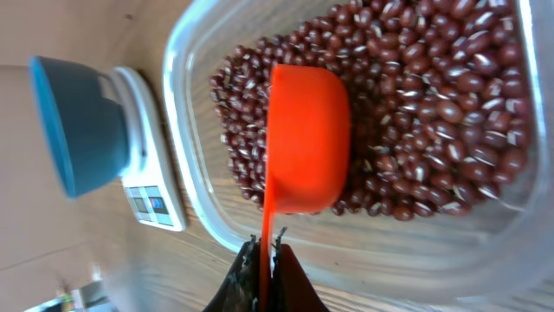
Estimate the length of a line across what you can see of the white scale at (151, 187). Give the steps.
Real size: about 21.2 cm
Edges: (119, 66), (161, 227)
Size in pixels = sqrt((161 - 119)^2 + (227 - 66)^2) = 166 px
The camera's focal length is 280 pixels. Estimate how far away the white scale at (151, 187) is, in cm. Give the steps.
Depth = focal length * real size / size in pixels = 280 * 21.2 / 166 = 35.8 cm
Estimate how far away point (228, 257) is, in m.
0.29
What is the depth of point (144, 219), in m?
0.42
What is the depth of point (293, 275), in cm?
6.9
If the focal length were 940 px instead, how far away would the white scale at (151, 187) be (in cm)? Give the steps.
Depth = focal length * real size / size in pixels = 940 * 21.2 / 166 = 120.0 cm
